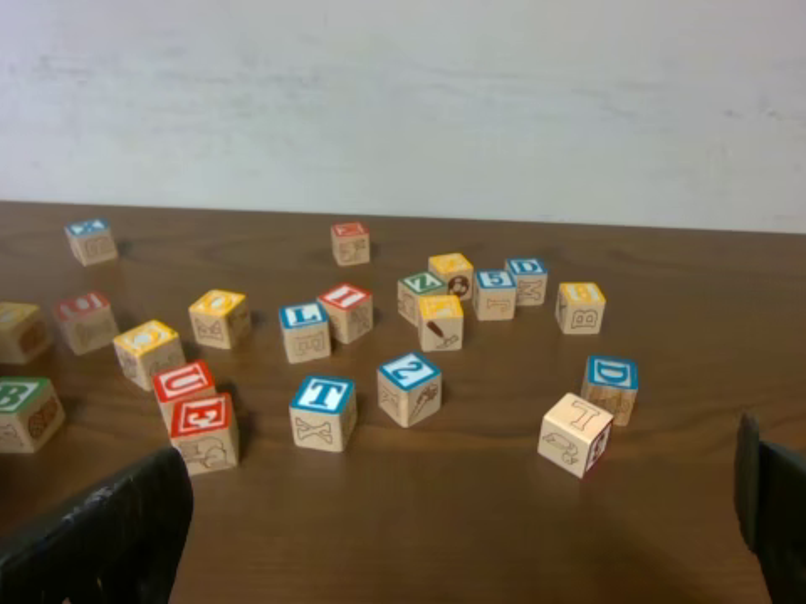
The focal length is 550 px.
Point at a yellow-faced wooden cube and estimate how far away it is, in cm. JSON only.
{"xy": [148, 346], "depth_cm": 34.5}
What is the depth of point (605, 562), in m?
0.267
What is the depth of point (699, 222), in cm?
63.3
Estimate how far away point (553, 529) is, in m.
0.282
